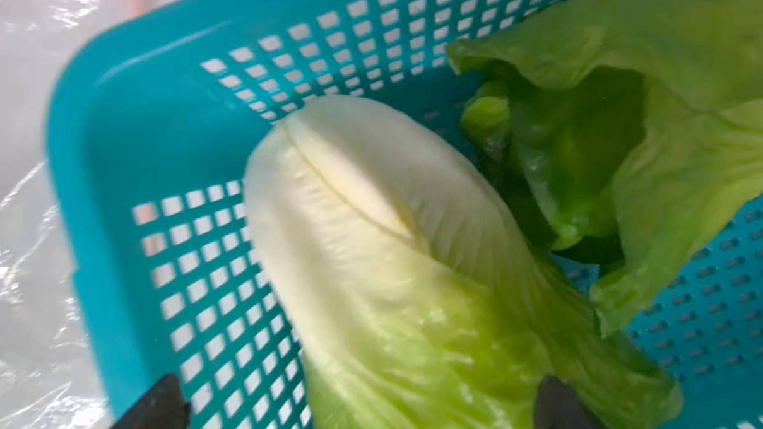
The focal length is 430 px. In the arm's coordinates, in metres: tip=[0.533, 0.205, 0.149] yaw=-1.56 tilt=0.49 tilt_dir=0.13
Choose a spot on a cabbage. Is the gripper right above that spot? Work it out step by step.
Cabbage: at (432, 317)
Going straight down, the gripper lands at: (366, 321)
Offset right in the image ≈ 0.022 m
Offset up in the image ≈ 0.004 m
Image right, in the arm's axes = (cos(yaw), sin(yaw)) = (cos(-1.56), sin(-1.56)) = (0.011, -1.000)
Image up, in the arm's axes = (-sin(yaw), cos(yaw)) = (1.000, 0.011)
Move = offset right * image right + offset up * image up = 0.022 * (0.011, -1.000) + 0.004 * (1.000, 0.011) = (0.004, -0.022) m
Goal = tip + move = (0.533, 0.205) + (0.004, -0.022) = (0.537, 0.183) m
Length of the move = sqrt(0.004^2 + (-0.022)^2) = 0.022 m
Lined up (within 0.02 m)? 0.022 >= 0.02, so no
